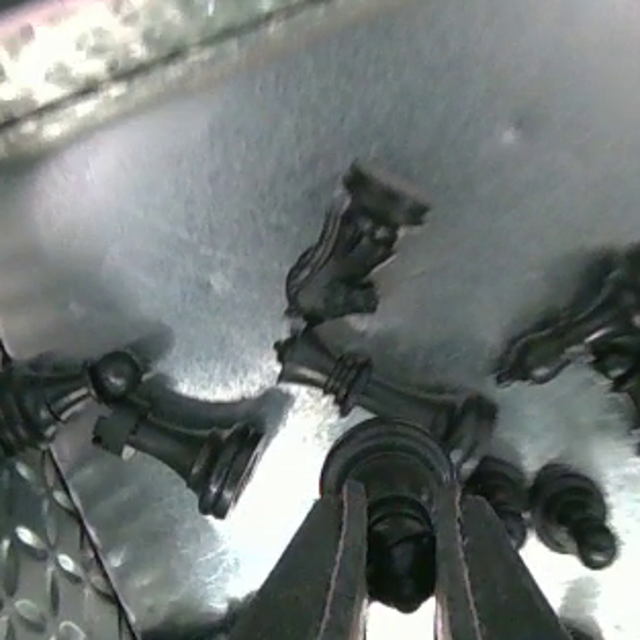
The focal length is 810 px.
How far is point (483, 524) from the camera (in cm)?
8.1
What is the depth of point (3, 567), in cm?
11.8
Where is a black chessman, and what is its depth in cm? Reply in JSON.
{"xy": [567, 499], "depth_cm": 15.1}
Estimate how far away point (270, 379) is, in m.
0.152
